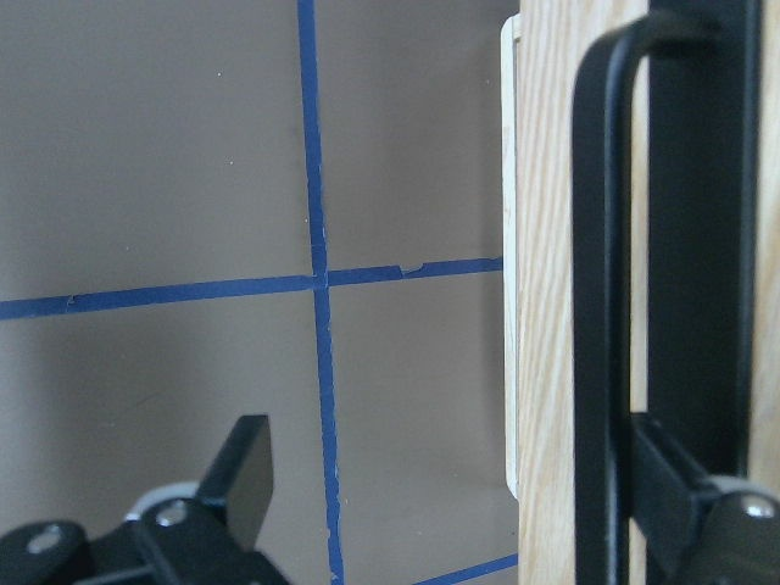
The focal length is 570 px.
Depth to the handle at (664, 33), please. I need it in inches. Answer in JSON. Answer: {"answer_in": 4.9}
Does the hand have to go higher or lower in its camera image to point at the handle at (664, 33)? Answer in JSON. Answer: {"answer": "up"}
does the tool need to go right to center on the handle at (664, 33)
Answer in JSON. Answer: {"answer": true}
